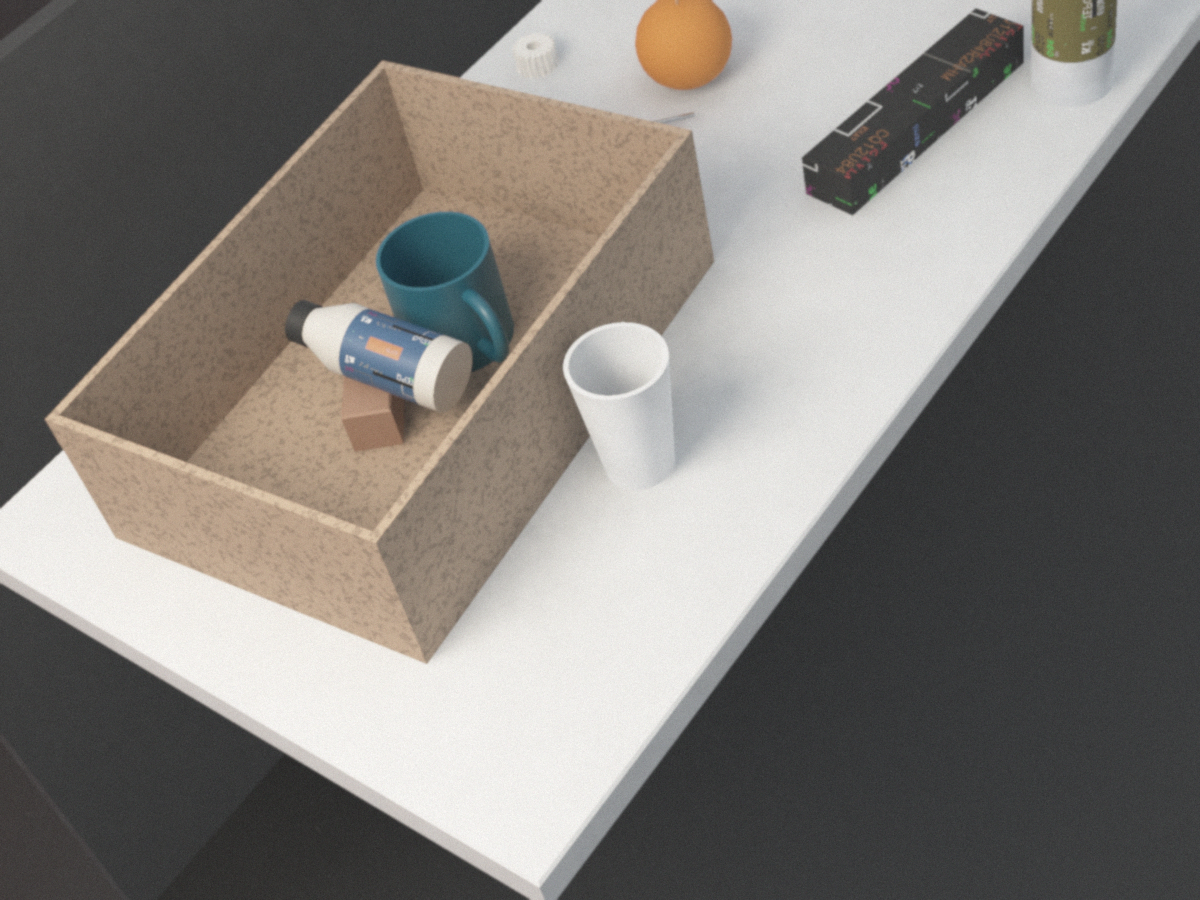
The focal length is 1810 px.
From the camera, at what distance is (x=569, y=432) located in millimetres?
1183

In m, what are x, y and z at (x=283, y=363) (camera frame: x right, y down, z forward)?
(-0.228, -0.062, 1.306)

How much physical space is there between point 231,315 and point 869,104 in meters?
0.487

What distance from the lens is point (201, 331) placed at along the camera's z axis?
4.039ft

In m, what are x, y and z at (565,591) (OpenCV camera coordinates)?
(-0.021, 0.088, 1.127)

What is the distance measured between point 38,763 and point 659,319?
780 mm

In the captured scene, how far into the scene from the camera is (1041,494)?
2014 millimetres

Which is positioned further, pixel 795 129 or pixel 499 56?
pixel 499 56

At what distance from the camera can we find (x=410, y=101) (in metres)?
1.338

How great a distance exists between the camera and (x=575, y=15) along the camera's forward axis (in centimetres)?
153.5

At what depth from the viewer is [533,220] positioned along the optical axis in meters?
1.363

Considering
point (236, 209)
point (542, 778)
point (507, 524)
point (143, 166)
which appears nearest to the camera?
point (542, 778)

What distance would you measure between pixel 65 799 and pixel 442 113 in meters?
0.785

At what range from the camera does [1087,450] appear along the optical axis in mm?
2044

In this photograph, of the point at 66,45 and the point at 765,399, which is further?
the point at 66,45

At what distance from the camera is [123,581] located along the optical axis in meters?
1.196

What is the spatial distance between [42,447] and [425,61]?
0.530m
